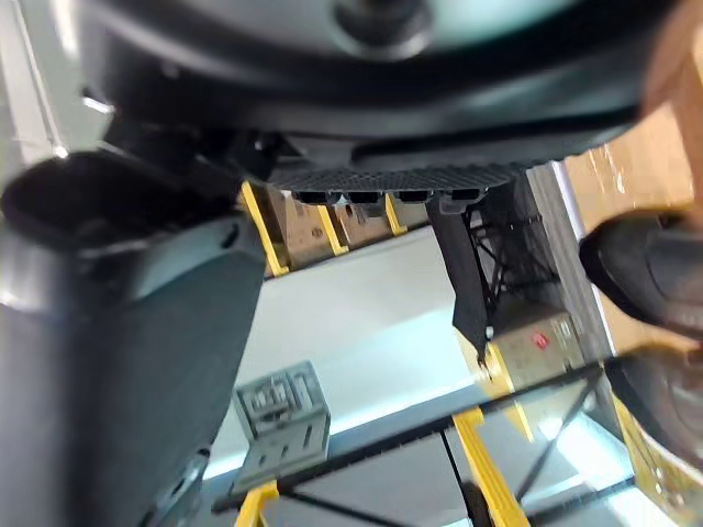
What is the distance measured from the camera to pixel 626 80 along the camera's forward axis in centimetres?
4.4

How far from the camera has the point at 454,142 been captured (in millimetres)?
55

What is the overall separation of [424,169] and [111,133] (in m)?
0.058

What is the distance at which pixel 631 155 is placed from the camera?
31.8 centimetres

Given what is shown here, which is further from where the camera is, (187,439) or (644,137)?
(644,137)

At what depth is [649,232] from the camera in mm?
295

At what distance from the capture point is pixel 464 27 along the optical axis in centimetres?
4.1

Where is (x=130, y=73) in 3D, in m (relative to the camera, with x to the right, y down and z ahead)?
(-0.033, -0.028, 0.047)

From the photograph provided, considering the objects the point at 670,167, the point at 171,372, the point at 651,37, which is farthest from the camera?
the point at 670,167

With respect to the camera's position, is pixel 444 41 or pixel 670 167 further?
pixel 670 167

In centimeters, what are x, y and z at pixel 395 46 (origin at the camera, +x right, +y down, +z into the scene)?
(0.5, -2.9, 4.3)

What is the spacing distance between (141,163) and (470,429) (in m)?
1.014

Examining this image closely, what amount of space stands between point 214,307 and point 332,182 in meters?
0.041

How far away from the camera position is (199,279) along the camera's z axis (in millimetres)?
60

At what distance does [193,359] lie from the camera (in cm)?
6.6

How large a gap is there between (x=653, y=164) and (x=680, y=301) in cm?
12.4

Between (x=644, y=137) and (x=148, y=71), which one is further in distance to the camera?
(x=644, y=137)

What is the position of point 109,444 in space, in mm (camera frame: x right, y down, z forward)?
(-42, 29, 54)

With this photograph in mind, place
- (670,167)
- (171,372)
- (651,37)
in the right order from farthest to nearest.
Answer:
(670,167), (171,372), (651,37)

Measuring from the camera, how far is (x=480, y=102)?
0.047 meters

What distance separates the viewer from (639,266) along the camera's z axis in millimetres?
316

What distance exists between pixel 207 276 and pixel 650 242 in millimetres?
372

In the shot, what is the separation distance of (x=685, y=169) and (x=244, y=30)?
0.367m
